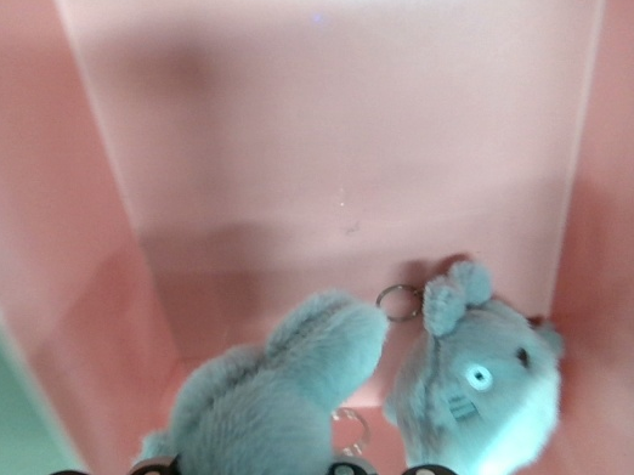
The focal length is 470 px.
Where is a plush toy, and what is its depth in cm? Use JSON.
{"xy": [471, 403], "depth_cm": 19.9}
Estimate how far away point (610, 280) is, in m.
0.197
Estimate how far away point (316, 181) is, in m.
0.226
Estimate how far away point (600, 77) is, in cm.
18.7
